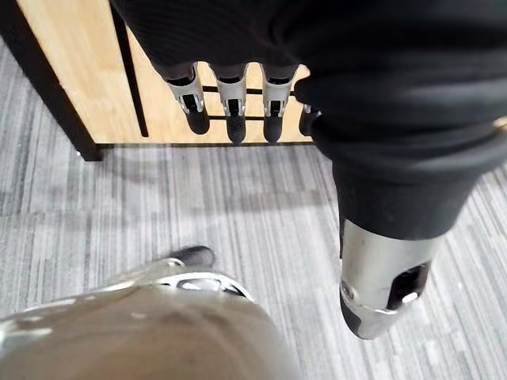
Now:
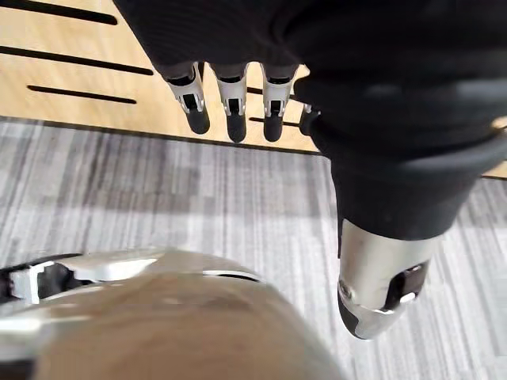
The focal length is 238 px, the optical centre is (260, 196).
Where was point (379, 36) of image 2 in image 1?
on the gripper
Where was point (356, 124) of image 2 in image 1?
on the gripper
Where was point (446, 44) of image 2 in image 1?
on the gripper
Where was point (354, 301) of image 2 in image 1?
on the gripper
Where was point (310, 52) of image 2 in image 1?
on the gripper
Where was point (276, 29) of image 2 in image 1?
on the gripper
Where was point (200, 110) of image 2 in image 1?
on the gripper
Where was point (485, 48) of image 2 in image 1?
on the gripper
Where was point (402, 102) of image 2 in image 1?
on the gripper
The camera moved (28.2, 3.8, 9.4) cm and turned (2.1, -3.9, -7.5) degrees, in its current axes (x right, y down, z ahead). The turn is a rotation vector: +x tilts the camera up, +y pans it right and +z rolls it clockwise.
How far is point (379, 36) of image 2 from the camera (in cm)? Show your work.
Same point in image 1: it moves with the camera, so can't triangulate
Depth ≈ 4.1 cm
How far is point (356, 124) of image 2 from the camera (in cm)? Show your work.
Same point in image 1: it moves with the camera, so can't triangulate
Depth ≈ 5.2 cm
